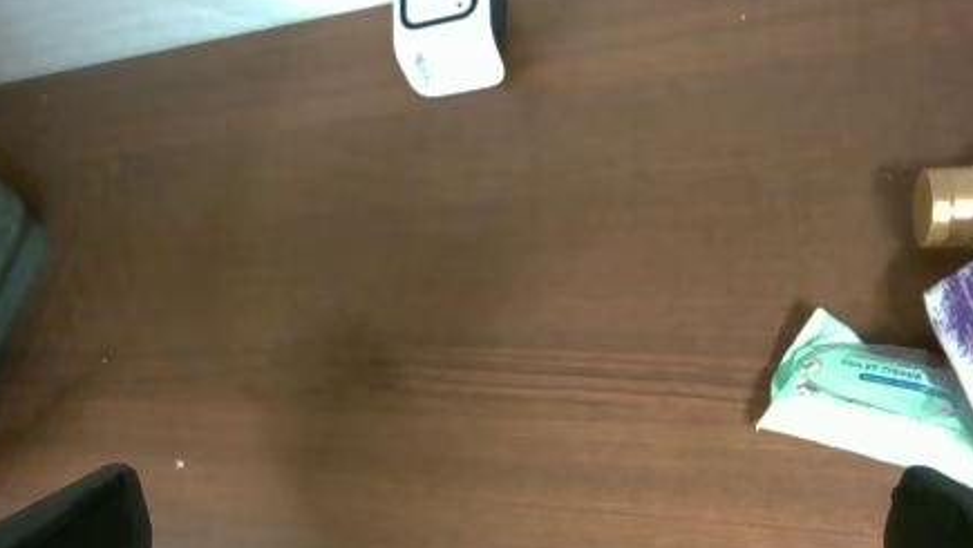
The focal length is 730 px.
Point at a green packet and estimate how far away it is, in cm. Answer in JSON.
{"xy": [866, 399], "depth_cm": 38.3}
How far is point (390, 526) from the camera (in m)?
0.482
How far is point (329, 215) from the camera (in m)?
0.636
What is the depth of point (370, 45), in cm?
73.1
